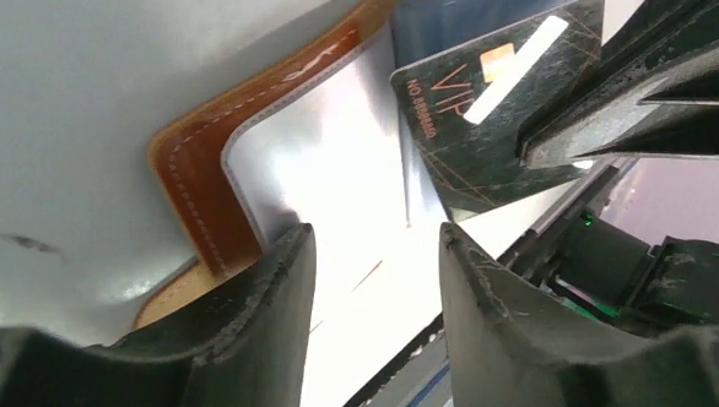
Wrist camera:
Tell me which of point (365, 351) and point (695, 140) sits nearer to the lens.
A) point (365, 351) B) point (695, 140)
B
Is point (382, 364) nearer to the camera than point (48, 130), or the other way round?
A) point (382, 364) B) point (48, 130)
B
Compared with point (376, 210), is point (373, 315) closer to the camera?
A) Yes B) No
B
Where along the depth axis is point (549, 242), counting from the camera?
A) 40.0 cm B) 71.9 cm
A
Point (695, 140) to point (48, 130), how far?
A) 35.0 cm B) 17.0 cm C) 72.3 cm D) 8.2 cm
B
